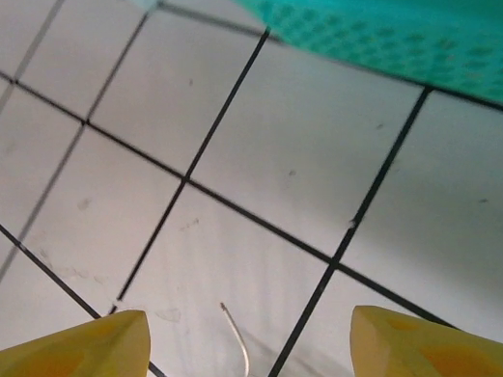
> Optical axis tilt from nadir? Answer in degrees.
25°
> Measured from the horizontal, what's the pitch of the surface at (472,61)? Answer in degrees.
76°
